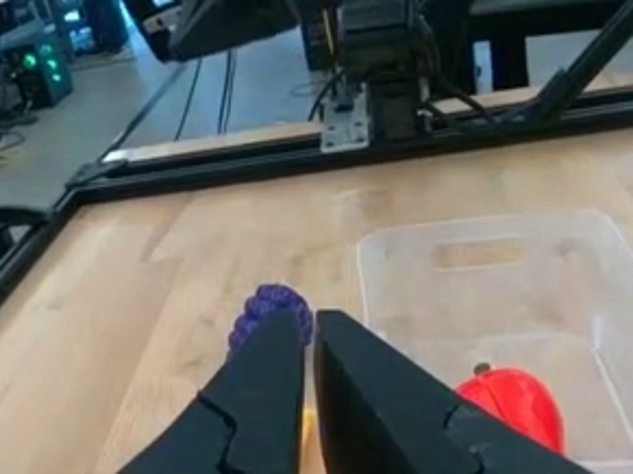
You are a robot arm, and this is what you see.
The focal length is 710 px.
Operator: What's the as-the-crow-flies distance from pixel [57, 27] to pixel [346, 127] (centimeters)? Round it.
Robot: They're about 511 centimeters apart.
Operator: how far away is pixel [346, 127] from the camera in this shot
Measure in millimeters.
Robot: I'd say 787 millimeters.
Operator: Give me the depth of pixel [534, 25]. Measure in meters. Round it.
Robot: Somewhere near 1.04 meters.
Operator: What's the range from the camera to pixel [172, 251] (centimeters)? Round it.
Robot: I'd estimate 64 centimeters.
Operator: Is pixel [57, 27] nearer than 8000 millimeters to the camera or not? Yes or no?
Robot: yes
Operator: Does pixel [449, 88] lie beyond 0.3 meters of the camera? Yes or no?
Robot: yes
